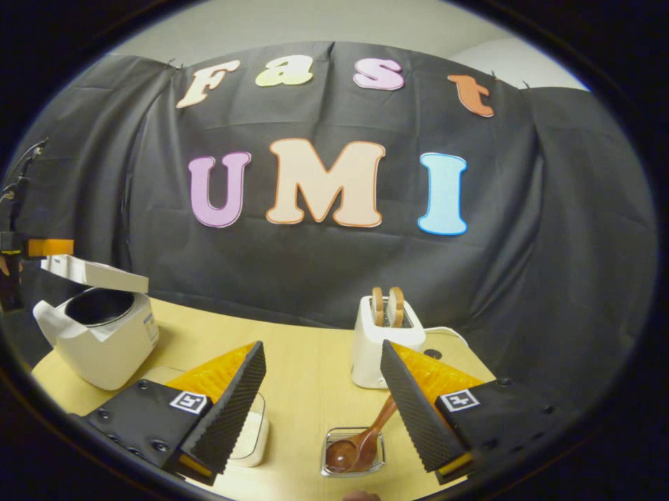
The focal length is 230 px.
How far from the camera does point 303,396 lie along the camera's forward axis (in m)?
0.36

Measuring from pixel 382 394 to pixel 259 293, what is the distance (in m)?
0.57

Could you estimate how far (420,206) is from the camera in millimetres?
658

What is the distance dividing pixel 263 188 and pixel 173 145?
0.50m

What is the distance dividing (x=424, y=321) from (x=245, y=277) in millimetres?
655

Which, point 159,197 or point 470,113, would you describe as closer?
point 470,113

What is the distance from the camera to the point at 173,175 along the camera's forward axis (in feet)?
2.17

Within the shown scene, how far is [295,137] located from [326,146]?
11.0cm

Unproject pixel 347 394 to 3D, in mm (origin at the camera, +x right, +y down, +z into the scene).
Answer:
(31, 341, 377)

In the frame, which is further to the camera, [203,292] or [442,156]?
[203,292]

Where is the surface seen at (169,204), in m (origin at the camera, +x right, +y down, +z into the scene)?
(-0.641, -0.208, 0.683)

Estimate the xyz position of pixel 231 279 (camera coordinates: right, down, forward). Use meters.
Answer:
(-0.374, 0.119, 0.748)

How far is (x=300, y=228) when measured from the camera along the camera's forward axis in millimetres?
710

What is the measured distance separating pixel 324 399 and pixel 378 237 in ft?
1.76

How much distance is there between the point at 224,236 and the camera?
0.72m

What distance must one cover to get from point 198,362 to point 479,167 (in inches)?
41.70

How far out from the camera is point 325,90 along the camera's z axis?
608 millimetres

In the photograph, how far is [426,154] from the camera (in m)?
0.62

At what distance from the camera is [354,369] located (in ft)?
1.32

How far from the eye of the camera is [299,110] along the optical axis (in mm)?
621
